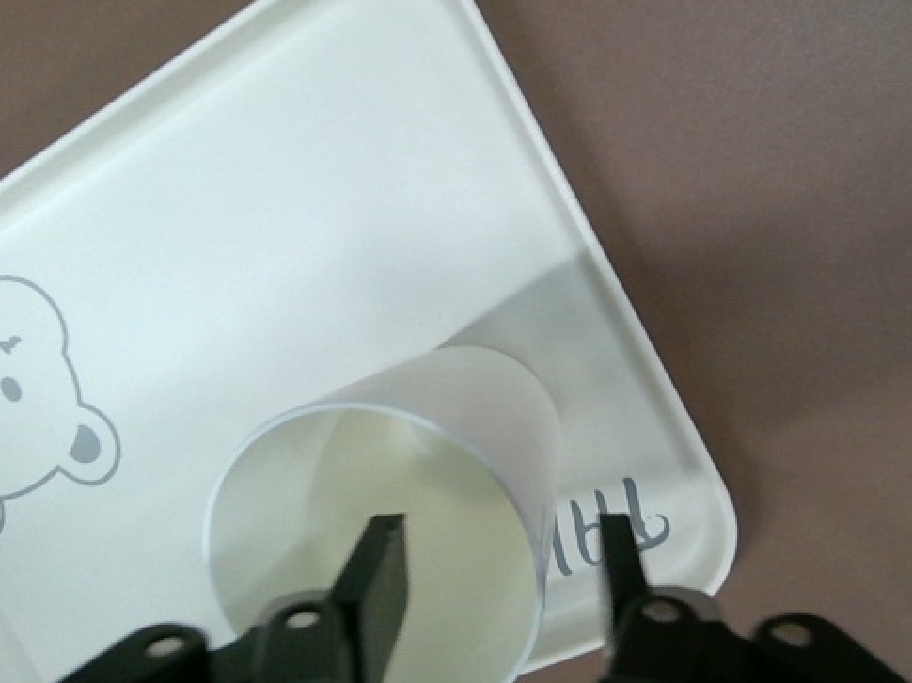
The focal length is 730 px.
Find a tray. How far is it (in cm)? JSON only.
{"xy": [328, 196], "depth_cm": 22.8}
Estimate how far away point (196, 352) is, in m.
0.246
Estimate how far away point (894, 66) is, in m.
0.195
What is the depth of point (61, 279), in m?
0.250
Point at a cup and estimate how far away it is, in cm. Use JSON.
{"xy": [303, 478], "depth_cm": 18.7}
